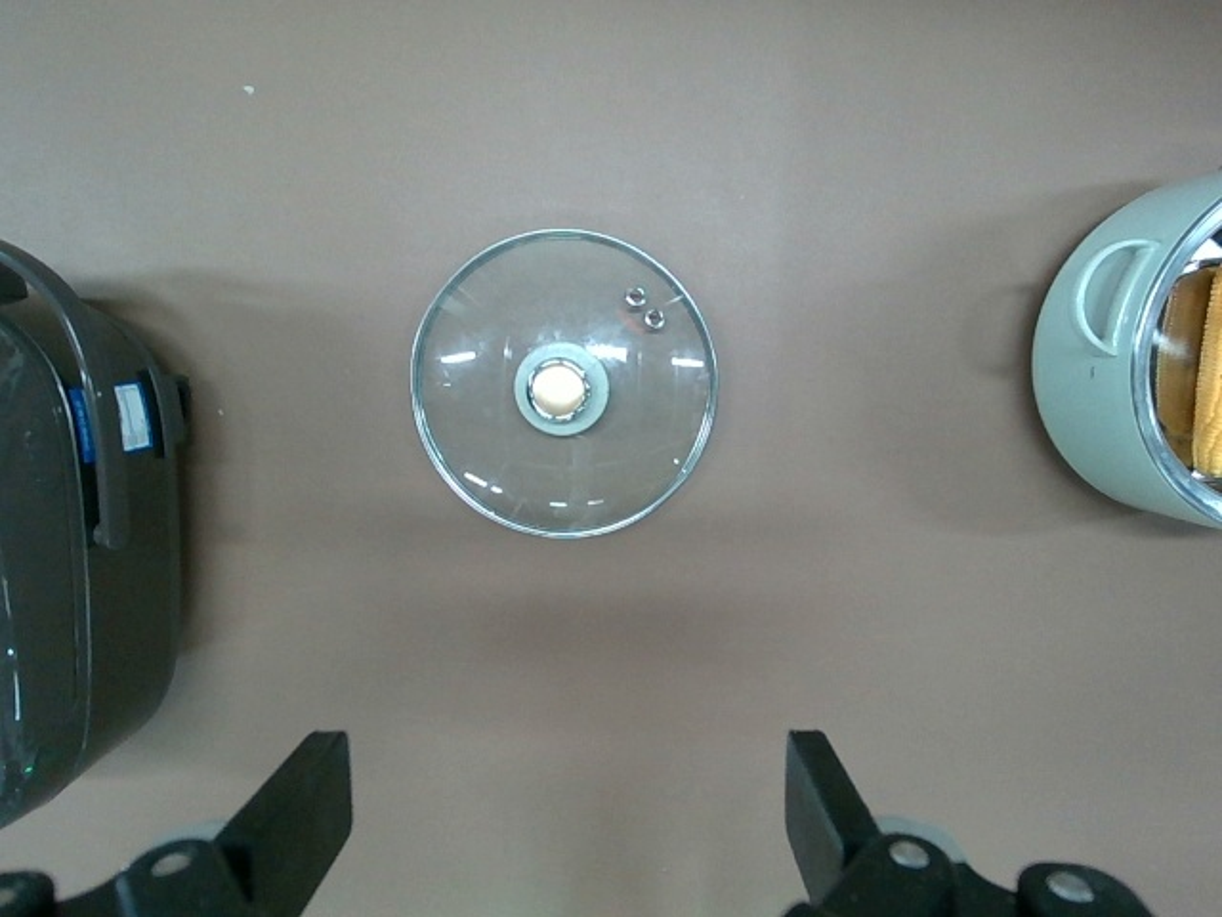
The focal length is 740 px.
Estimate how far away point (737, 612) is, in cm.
61.2
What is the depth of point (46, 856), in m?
0.648
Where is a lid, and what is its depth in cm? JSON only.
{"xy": [566, 363], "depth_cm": 53.8}
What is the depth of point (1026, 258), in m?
0.567
